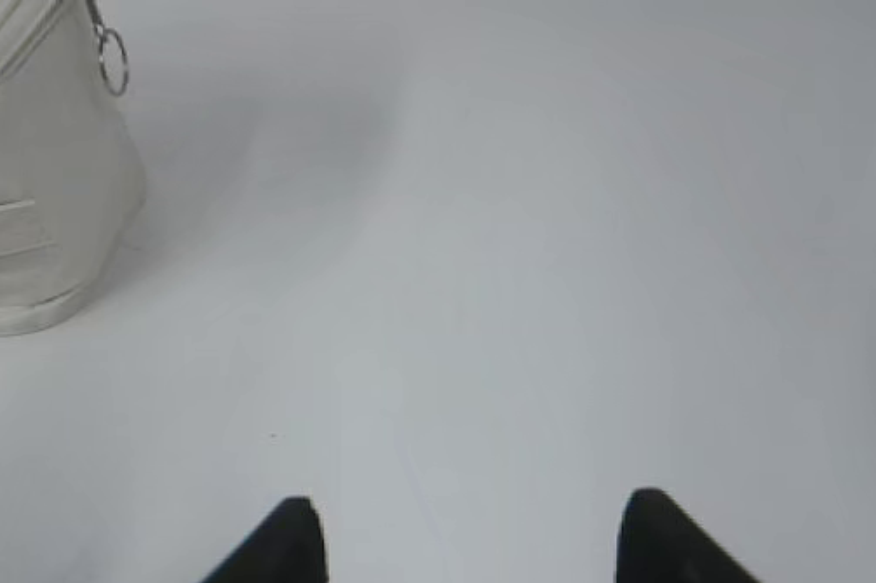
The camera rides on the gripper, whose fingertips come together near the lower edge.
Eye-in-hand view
(1) how far is the bag at (9, 190) in front of gripper along the direction its pointing
Solution: 27.0 cm
(2) teleop check: sideways distance from claw to the bag at (9, 190)?
Solution: left by 19.1 cm
